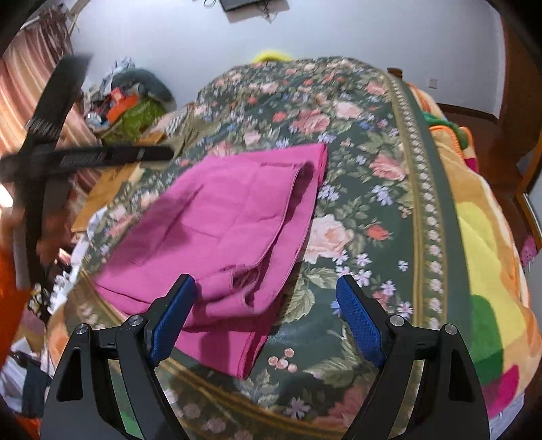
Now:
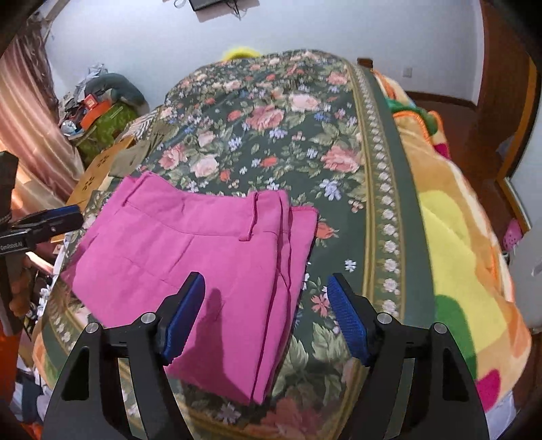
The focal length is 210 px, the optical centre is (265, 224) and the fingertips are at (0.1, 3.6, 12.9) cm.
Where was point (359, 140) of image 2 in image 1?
[402, 150]
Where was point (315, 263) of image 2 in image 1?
[375, 261]
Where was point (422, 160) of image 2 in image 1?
[457, 173]
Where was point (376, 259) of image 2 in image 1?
[423, 261]
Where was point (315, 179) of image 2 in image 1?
[368, 184]
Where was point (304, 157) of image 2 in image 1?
[354, 163]
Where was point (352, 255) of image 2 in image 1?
[404, 256]
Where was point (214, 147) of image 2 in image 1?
[261, 146]
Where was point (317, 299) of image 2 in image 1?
[377, 295]
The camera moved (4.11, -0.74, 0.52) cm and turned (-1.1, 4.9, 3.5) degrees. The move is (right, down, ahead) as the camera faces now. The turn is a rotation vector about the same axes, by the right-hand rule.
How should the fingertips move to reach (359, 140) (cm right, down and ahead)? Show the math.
In image 1: (402, 150)
Lens distortion: too large to triangulate
Depth ~ 25.2 cm
Right of the camera ~ 13.1 cm
Down from the camera ~ -11.7 cm
Offset = (right, down, depth) - fingertips = (13.1, -11.7, 25.2) - (0.1, 3.6, 12.9) = (13.0, -15.3, 12.3) cm
Between the fingers? no
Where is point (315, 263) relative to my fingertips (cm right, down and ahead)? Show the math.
In image 1: (375, 261)
Lens distortion: too large to triangulate
Depth ~ 16.2 cm
Right of the camera ~ 4.0 cm
Down from the camera ~ 3.1 cm
Offset = (right, down, depth) - fingertips = (4.0, 3.1, 16.2) - (0.1, 3.6, 12.9) = (3.9, -0.5, 3.3) cm
Between the fingers? no
